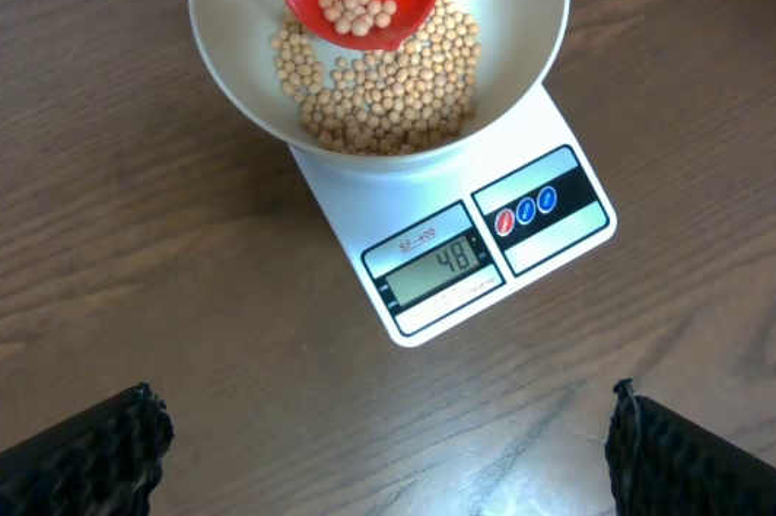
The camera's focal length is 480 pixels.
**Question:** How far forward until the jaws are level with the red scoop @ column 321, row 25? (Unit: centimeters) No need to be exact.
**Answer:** 20 cm

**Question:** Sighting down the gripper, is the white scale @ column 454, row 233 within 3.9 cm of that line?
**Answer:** nope

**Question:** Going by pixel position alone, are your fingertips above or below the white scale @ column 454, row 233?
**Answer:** below

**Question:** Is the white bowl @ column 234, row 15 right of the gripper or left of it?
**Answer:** left

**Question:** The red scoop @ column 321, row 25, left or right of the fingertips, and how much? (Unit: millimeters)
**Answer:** 37 mm left

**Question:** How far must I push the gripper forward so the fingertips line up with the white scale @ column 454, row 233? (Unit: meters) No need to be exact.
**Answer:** 0.18 m

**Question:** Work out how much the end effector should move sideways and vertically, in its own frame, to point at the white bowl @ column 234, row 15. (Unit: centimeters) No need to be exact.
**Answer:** 8 cm left and 8 cm up

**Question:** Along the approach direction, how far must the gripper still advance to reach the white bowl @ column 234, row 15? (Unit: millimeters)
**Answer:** 180 mm

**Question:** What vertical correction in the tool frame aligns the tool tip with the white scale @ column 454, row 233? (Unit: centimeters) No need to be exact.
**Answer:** 4 cm down

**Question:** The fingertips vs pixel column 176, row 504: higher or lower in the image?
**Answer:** higher

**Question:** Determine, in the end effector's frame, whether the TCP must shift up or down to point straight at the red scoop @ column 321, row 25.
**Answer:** up

